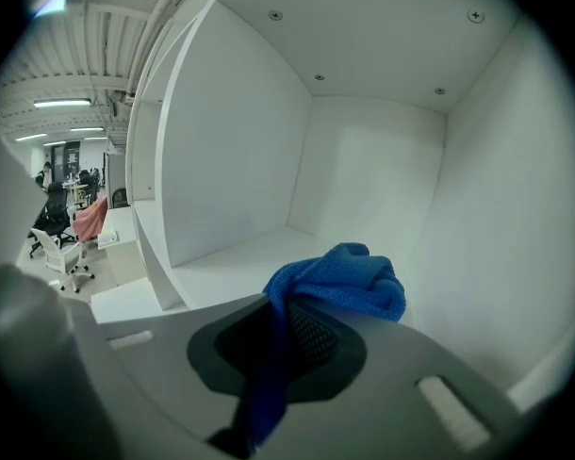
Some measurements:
Operator: Could you tell me how far apart the point at (x=309, y=109) and the blue cloth at (x=344, y=277) really are? (in inches) A rough figure will do.
Robot: 12
Operator: how far away is the shelf at (x=231, y=264) from the camera in this shot
(in inches) A rough figure will do.
Robot: 6
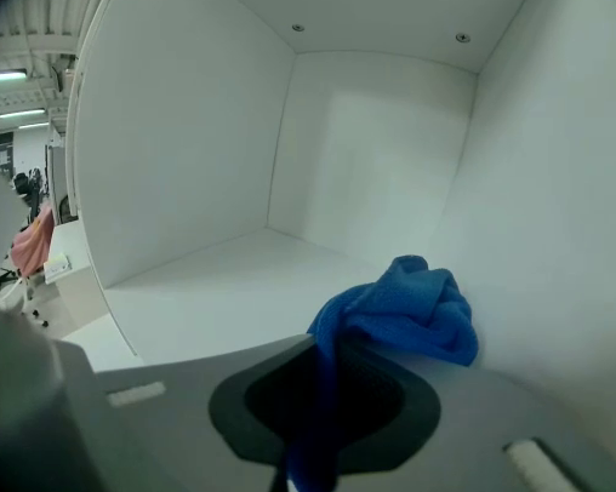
Operator: Could you tell me how far apart the white shelf board at (x=231, y=281) and the point at (x=278, y=99) really are? (in inches) A rough figure will do.
Robot: 10
Operator: how far away is the point at (x=468, y=127) from the camera in this shot
(in inches) A rough figure will do.
Robot: 6
